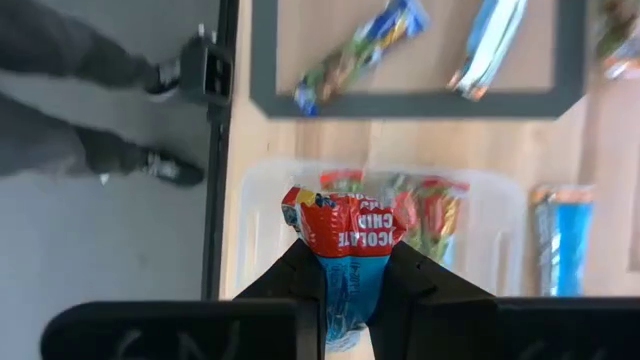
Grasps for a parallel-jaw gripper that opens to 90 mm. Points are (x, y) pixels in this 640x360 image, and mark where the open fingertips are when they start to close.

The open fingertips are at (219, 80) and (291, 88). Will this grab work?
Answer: No

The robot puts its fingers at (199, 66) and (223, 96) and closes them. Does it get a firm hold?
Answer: No

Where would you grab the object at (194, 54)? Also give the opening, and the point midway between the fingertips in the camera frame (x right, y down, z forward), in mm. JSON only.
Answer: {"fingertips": [[175, 77], [249, 83]], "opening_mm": 76, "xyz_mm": [-100, -92, 306]}

